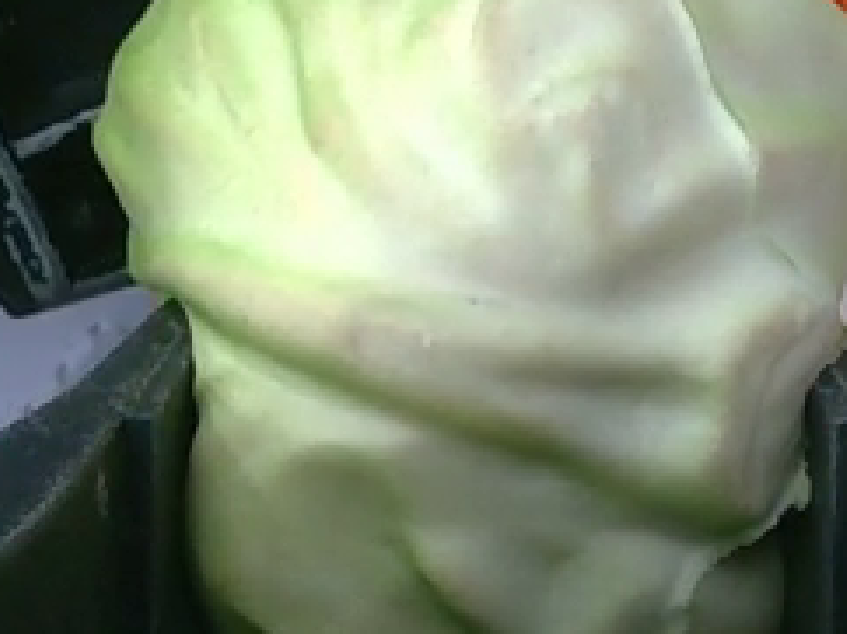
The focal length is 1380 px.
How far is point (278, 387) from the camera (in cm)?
10.9
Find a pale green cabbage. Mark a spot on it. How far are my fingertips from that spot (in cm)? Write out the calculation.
Where the fingertips would meet: at (499, 315), depth ≈ 15.0 cm
Pale green cabbage: at (498, 166), depth ≈ 10.8 cm
Ahead = object depth − fingertip depth = 10.8 − 15.0 = -4.2 cm
Right of the fingertips ≈ 0.0 cm
Down from the fingertips ≈ -1.6 cm
Straight-line distance = √(ahead² + right² + down²) = √((-4.2)² + 0.0² + (-1.6)²) = 4.5 cm
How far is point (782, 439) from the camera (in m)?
0.109
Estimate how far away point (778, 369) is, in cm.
10.8
